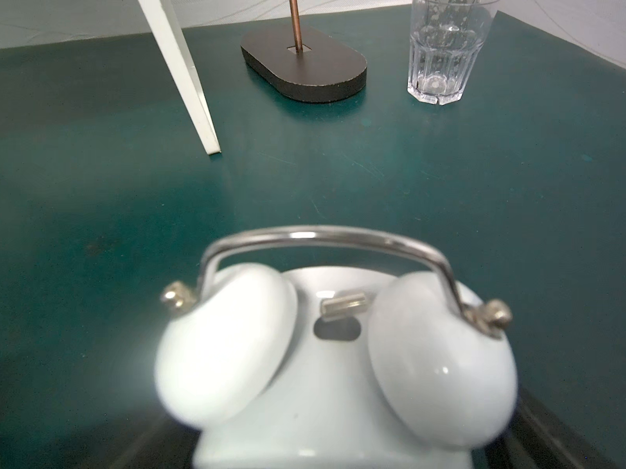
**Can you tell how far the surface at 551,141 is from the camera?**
10 inches, roughly.

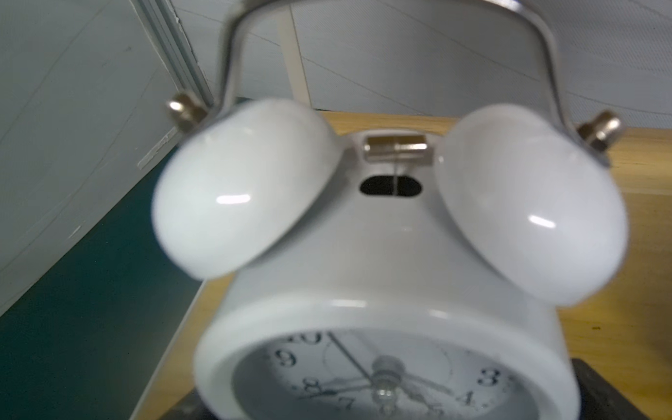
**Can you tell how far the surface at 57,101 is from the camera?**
17 inches, roughly.

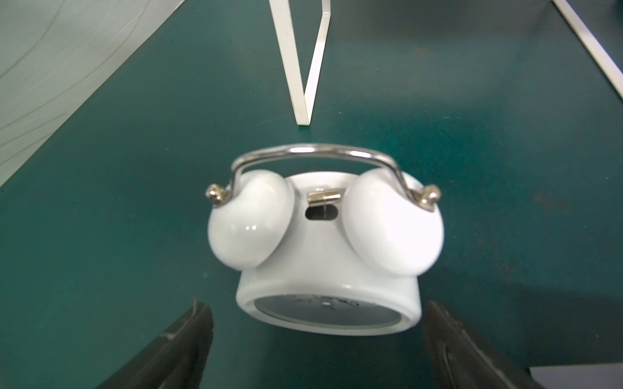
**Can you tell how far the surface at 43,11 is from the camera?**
11 inches, roughly.

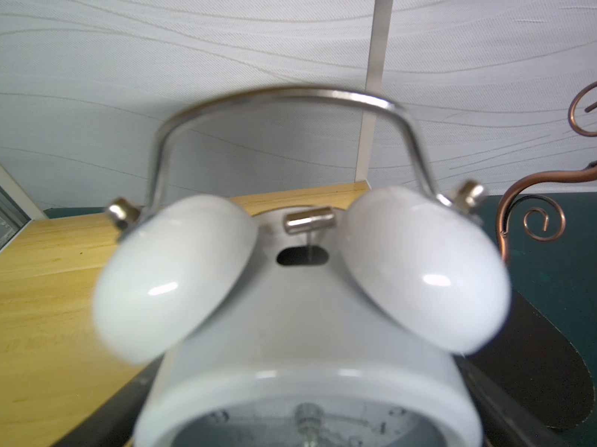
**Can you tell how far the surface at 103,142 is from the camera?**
16 inches, roughly.

